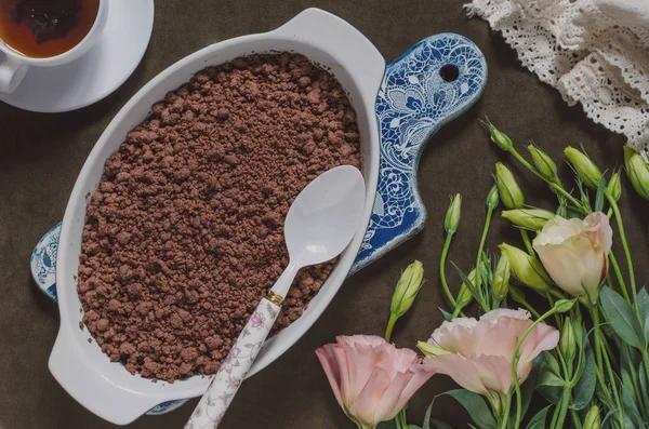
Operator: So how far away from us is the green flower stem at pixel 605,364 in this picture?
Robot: 67.4 cm.
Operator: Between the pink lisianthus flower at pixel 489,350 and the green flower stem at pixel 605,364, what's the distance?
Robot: 11.2 cm.
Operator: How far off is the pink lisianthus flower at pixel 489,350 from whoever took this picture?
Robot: 60.1 cm.
